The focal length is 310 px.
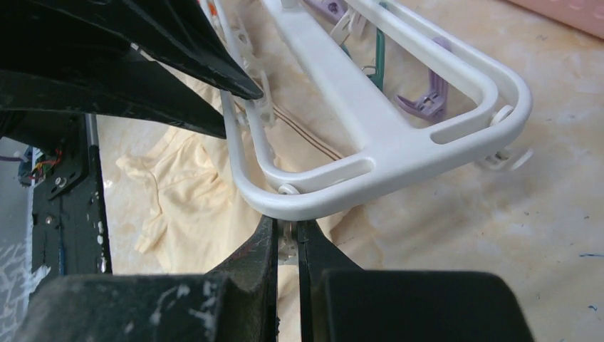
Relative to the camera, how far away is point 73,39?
135 millimetres

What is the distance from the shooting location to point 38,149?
17.78 inches

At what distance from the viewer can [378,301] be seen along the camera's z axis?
3.2 centimetres

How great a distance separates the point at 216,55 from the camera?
0.15 m

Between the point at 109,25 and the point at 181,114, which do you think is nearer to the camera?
the point at 109,25

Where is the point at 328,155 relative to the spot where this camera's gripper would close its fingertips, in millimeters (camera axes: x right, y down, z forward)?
(26, -35, 111)

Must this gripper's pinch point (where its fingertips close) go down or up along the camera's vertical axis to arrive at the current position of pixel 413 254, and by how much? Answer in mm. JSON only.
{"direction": "down", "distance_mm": 35}

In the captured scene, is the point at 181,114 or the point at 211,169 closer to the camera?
the point at 181,114

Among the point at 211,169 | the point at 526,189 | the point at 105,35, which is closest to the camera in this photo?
the point at 105,35

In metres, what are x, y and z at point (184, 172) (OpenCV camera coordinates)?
(-0.124, -0.001, 0.326)

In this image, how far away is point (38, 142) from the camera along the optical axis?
1.340 ft

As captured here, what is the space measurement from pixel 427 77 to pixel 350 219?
0.432 ft

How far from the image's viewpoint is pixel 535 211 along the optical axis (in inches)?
7.43

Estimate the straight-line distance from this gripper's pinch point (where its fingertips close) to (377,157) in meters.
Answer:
0.05

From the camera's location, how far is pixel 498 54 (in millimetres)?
230

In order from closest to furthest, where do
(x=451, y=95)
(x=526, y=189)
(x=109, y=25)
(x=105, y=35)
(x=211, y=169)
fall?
(x=109, y=25), (x=105, y=35), (x=526, y=189), (x=451, y=95), (x=211, y=169)

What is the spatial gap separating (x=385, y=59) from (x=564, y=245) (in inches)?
7.38

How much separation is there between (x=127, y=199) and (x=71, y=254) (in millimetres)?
94

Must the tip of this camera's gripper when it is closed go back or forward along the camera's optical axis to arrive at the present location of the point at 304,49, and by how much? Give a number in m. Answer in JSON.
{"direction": "forward", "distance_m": 0.032}

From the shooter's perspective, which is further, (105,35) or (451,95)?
(451,95)

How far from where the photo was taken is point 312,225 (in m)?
0.12

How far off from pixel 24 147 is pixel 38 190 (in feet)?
0.38

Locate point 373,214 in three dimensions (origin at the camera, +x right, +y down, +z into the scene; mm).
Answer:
(53, 31, 230)

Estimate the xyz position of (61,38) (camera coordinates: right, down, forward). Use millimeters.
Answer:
(-103, -58, 130)

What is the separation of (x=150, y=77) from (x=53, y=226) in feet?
1.13

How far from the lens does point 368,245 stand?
22.4 cm

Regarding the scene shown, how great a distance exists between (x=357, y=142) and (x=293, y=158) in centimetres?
14.4
